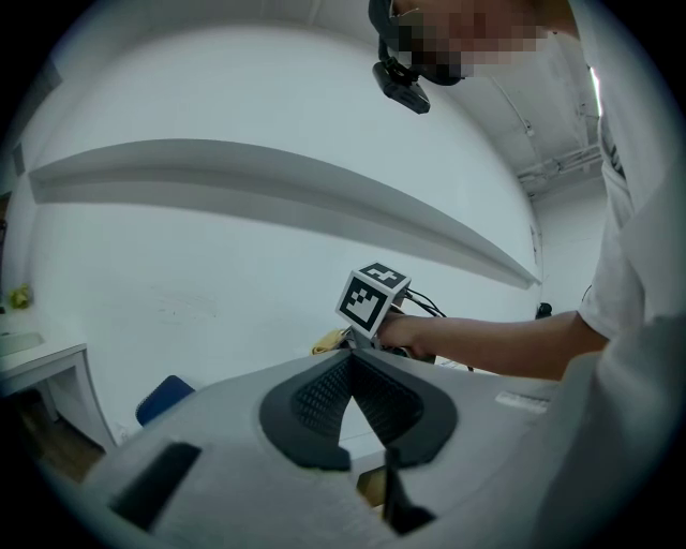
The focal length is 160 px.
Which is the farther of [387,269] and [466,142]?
[466,142]

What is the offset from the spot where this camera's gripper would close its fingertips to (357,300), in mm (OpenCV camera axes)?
(7, -20, 86)

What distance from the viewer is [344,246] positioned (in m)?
0.57

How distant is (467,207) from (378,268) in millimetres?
756

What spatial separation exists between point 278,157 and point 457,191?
2.454 ft

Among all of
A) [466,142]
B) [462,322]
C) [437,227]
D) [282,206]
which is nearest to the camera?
[462,322]

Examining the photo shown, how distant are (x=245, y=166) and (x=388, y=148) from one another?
0.48 metres

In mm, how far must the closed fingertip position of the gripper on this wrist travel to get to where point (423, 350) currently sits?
134

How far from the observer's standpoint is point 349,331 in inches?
8.58

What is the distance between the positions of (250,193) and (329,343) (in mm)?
525

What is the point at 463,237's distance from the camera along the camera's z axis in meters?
0.75

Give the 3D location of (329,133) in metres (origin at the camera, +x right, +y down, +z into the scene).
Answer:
(-0.047, -0.423, 0.398)

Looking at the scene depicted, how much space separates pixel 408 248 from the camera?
684 mm

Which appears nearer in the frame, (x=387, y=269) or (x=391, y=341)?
(x=391, y=341)

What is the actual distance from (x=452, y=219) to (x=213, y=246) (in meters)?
0.89

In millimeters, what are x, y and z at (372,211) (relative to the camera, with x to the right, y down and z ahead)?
(110, -250, 627)

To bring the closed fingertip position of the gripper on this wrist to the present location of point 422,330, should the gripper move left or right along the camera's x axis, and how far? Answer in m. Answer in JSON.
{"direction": "right", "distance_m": 0.091}

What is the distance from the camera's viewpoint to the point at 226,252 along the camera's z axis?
17.02 inches

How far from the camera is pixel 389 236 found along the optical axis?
650 millimetres

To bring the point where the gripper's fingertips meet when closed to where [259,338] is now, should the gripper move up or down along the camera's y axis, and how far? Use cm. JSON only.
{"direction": "down", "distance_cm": 14.9}

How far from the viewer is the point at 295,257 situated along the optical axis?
510 millimetres

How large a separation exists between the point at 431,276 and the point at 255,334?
76.7cm

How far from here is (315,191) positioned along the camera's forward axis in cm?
54.1

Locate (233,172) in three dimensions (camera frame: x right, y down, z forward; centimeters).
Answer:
(-37.6, -34.0, 42.6)

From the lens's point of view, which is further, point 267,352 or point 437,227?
point 437,227

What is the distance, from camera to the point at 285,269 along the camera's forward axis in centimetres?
49.6

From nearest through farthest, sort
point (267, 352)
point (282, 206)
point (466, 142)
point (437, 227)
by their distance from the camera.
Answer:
1. point (267, 352)
2. point (282, 206)
3. point (437, 227)
4. point (466, 142)
